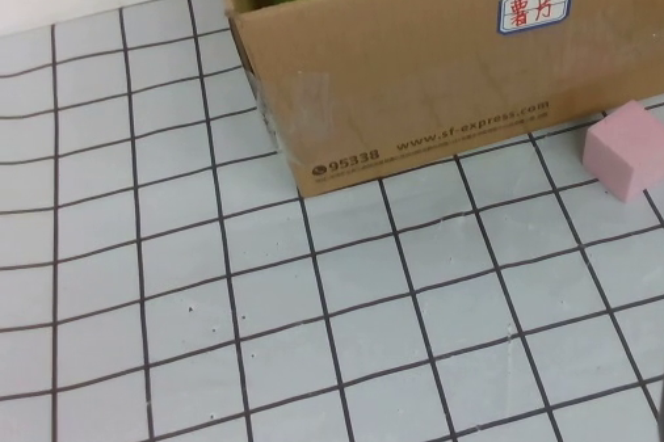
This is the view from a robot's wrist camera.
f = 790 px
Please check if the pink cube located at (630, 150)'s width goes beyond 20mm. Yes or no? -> Yes.
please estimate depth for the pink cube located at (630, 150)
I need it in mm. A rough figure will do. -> It's roughly 429mm from the lens.
